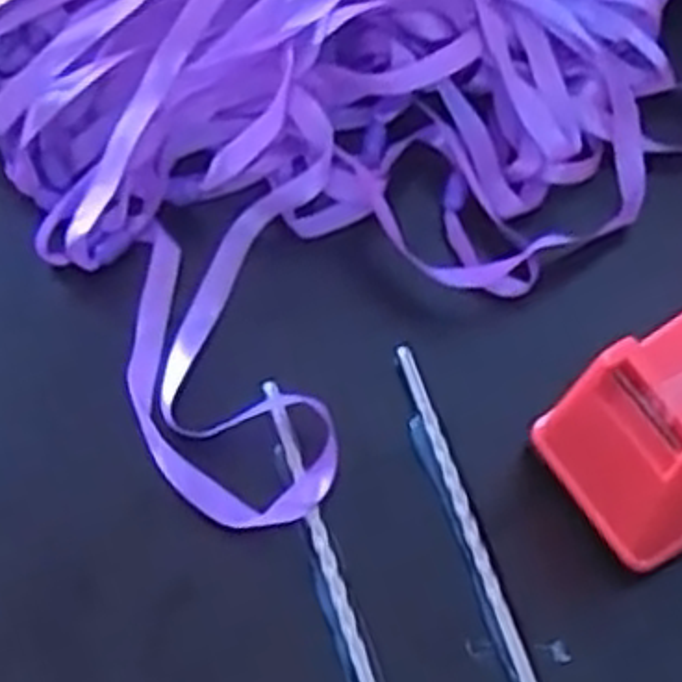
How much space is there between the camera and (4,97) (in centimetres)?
44.1

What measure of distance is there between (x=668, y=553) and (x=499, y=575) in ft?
0.174

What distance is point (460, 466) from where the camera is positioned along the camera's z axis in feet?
1.314

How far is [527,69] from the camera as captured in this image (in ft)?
1.526

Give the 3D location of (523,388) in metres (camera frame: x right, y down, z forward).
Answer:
(0.067, 0.018, 0.442)

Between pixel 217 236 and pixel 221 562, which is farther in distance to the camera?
pixel 217 236

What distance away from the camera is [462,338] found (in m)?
0.450

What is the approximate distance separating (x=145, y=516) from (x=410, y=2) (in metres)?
0.218

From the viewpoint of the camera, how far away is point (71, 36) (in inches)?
17.39

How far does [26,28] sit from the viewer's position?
448 mm

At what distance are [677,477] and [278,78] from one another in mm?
209

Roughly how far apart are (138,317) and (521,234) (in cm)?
14.7

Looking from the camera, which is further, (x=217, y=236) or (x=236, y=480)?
(x=217, y=236)

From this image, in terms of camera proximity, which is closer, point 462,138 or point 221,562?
point 221,562

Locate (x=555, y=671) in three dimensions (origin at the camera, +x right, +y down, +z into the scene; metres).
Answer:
(0.067, 0.104, 0.366)

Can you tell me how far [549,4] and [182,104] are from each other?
143mm

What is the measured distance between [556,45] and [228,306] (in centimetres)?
15.9

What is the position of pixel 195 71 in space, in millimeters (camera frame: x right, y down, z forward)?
(-53, -97, 441)

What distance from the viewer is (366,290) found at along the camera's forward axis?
17.90 inches

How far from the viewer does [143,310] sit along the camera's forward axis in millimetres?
427

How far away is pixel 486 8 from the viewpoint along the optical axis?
466mm
